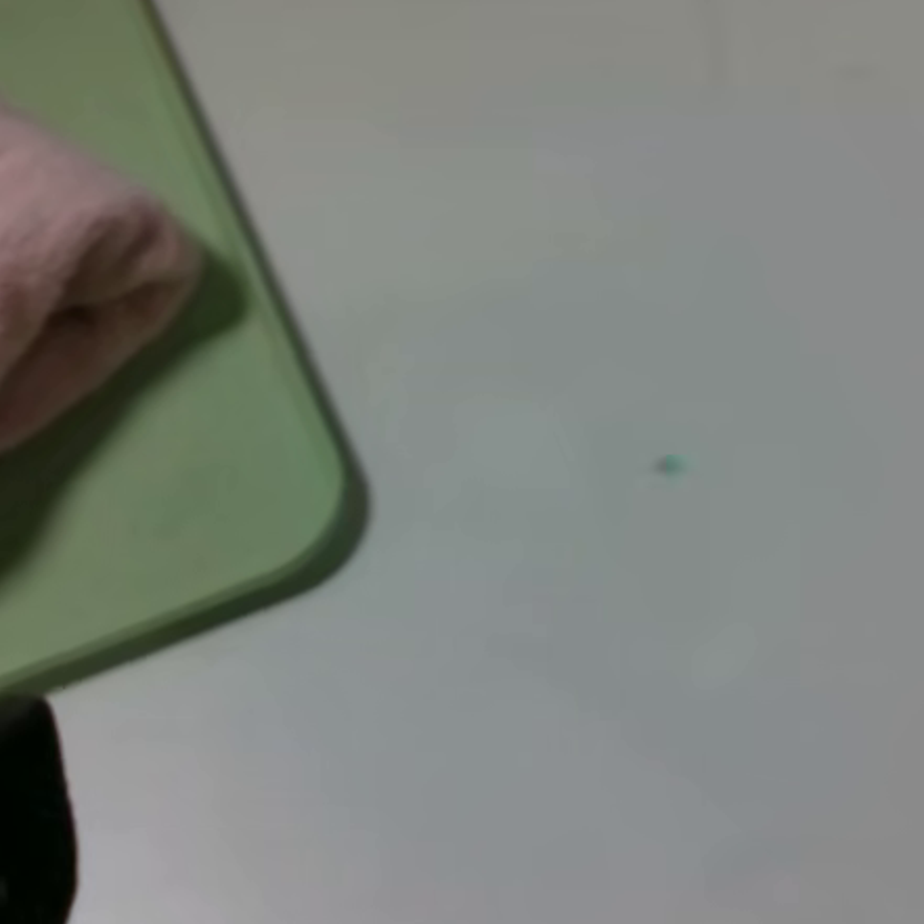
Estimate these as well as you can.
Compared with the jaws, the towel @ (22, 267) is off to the left.
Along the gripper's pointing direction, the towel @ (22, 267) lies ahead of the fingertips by 28cm.
